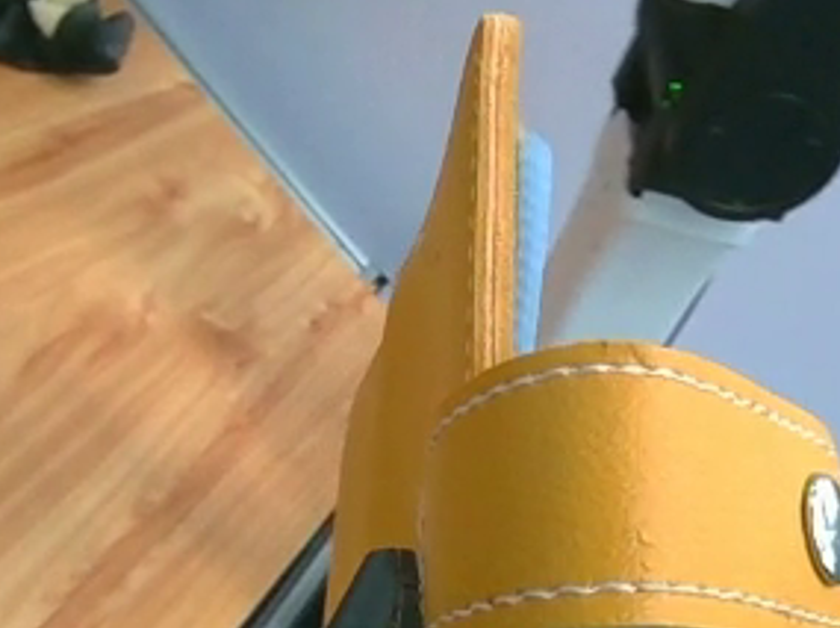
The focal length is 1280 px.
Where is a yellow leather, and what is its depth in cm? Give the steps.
Position in the image: (617, 467)
Edges: (422, 503), (802, 500)
Apparent size = √((802 − 422)² + (503 − 500)²) = 380 px
Real size ≈ 3.0 cm
Distance = focal length × real size / apparent size = 1280 × 3.0 / 380 = 10.1 cm
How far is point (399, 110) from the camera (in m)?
0.916
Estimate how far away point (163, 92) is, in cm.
81.6
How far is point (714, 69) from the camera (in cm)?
41.0
